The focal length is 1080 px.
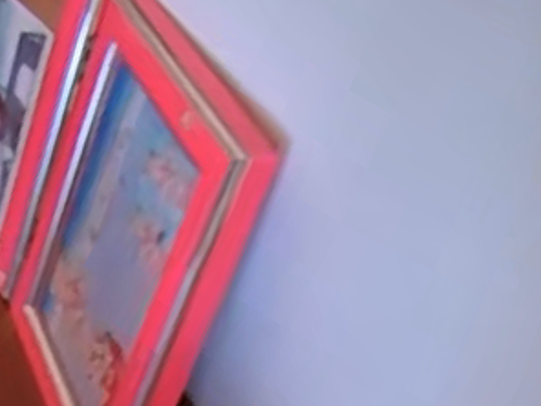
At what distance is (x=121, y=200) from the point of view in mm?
478

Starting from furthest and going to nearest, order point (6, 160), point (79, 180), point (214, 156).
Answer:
point (6, 160) → point (79, 180) → point (214, 156)

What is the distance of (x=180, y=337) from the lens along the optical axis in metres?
0.452

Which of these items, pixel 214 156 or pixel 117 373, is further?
pixel 117 373

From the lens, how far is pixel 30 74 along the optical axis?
546 mm

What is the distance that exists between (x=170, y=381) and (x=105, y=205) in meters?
0.087

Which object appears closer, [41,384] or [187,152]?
[187,152]

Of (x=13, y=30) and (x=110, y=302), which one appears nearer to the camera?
(x=110, y=302)

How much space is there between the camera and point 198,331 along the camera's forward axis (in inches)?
17.75

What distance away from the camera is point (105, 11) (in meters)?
0.480

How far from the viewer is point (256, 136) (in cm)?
39.3

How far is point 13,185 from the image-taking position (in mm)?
571

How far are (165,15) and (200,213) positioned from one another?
97mm

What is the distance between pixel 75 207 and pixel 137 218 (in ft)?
0.239

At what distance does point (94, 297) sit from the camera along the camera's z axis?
49.6 cm

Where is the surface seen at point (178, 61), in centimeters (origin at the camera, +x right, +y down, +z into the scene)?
(-3.7, -5.7, 43.1)

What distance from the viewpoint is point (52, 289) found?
53.6cm

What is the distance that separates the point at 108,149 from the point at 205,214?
9.3 cm

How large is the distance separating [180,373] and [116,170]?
0.308 feet

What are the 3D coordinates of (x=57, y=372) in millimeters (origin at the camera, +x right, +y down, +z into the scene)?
(-102, 81, 521)

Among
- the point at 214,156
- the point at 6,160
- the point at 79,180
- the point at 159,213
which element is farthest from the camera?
the point at 6,160

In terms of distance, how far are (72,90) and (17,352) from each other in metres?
0.139

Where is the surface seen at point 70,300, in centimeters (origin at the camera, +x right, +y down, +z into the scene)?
(-9.5, 4.6, 51.8)
